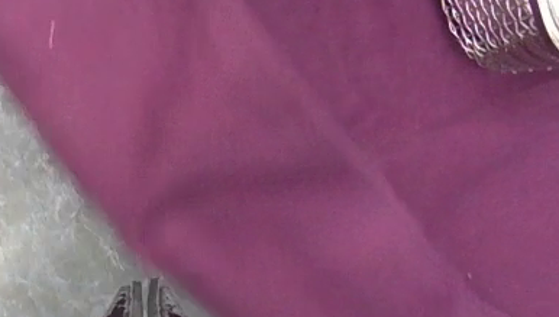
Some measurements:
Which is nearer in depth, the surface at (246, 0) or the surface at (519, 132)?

the surface at (246, 0)

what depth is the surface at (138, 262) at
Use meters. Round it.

0.26 m

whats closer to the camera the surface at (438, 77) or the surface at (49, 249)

the surface at (49, 249)

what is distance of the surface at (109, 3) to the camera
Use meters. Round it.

0.25 m

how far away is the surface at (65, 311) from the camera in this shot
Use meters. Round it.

0.25 m

